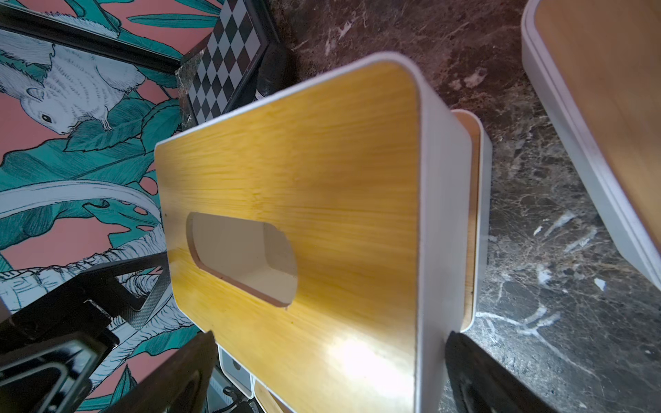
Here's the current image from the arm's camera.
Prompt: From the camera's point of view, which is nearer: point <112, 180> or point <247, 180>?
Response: Point <247, 180>.

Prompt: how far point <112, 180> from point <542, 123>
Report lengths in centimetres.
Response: 76.6cm.

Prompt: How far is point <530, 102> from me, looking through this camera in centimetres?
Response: 18.2cm.

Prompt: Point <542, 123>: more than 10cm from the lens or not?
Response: Yes.

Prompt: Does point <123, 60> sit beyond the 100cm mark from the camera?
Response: No.

